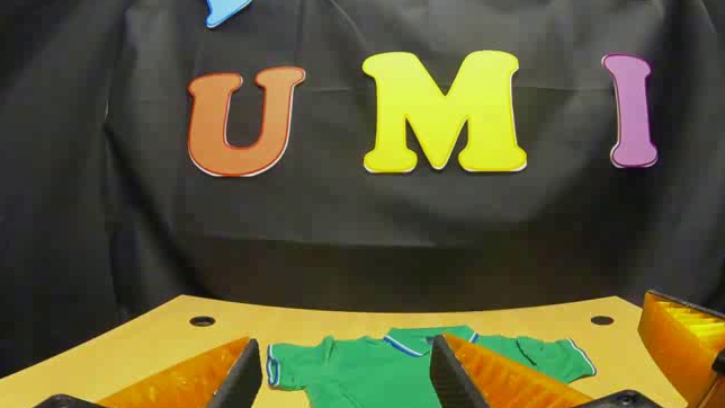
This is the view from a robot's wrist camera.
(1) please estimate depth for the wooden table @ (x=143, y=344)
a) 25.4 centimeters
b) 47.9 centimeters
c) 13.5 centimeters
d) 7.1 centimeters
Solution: b
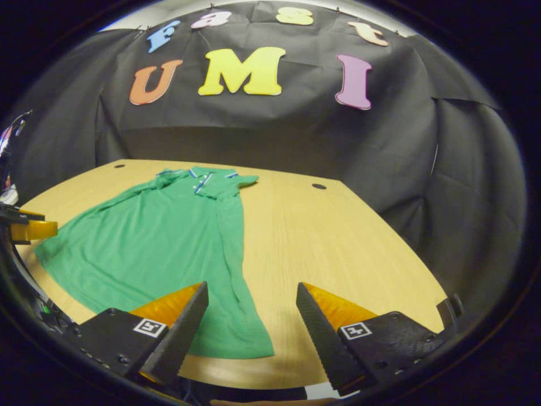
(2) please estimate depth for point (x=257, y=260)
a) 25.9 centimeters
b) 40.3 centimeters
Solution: a
